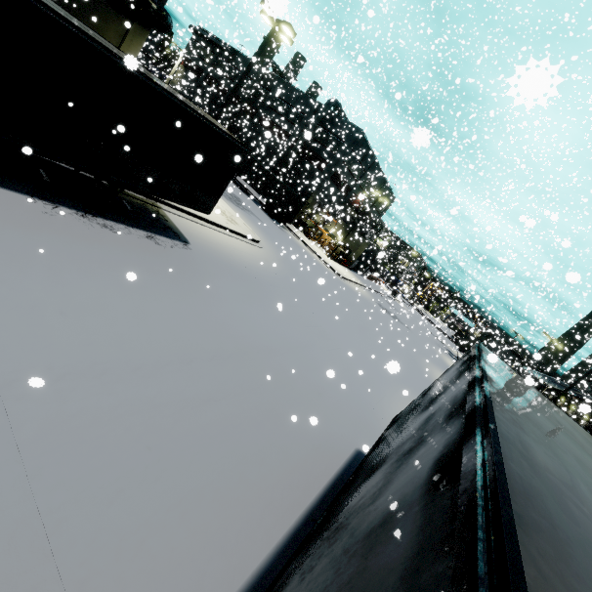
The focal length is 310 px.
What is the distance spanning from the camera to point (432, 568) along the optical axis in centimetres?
122

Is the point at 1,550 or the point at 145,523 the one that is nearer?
the point at 1,550

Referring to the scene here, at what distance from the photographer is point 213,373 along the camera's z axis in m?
7.00

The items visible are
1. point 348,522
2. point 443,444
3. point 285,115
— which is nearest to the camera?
point 443,444

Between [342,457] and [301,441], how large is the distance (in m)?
1.36

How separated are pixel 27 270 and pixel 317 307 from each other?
1349 cm

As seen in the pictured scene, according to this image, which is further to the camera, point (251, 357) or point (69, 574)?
point (251, 357)

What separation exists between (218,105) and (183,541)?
60.2 meters

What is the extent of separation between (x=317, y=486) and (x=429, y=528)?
564cm

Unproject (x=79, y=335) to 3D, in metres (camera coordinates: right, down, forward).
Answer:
(-3.72, 0.68, 5.40)

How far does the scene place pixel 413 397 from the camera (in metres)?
16.4

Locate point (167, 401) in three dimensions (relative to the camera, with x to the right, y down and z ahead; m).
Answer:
(-2.26, 1.87, 5.55)

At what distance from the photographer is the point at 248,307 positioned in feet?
37.0

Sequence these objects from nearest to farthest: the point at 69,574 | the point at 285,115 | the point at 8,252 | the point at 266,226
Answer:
the point at 69,574
the point at 8,252
the point at 266,226
the point at 285,115

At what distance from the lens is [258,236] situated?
20885 millimetres

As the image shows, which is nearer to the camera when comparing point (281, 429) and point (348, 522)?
point (348, 522)

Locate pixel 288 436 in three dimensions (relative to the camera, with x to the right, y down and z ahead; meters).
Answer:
(-0.16, 3.14, 7.06)

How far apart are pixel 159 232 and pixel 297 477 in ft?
30.2

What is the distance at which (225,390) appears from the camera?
22.4 feet

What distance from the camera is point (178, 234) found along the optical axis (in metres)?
12.3

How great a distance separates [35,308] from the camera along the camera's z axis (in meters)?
5.25

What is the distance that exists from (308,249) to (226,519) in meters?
32.3

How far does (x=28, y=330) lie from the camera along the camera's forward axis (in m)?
4.86
